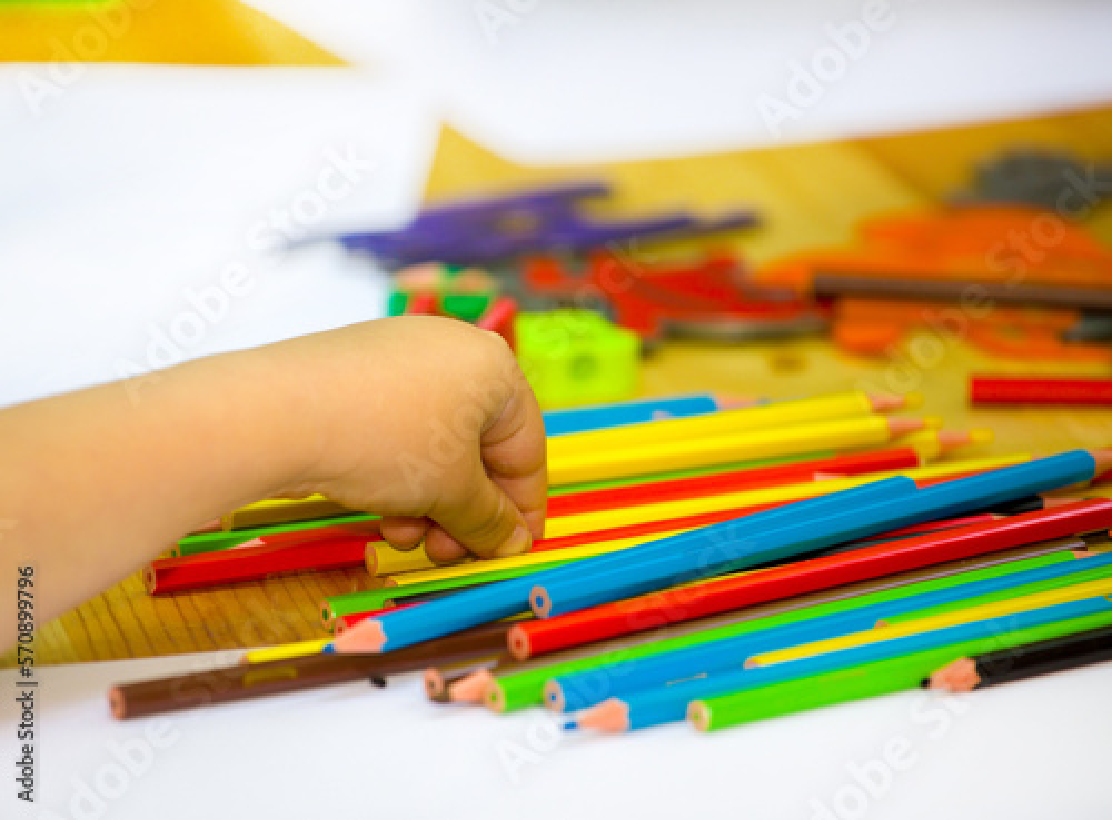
Question: I'm trying to figure out if the green colored pencil at (x=608, y=663) or the yellow colored pencil at (x=661, y=512) is closer to the camera. Which? Format: JSON
Answer: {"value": "green colored pencil"}

Question: Please tell me the depth of the blue colored pencil at (x=517, y=587) as seen from the camera. (Unit: centimetres) Format: JSON
Answer: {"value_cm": 48.3}

Question: Tell me how far into the scene the point at (x=659, y=472) sits, measured from the camera. (Unit: centimetres) Format: JSON
Answer: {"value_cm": 56.8}

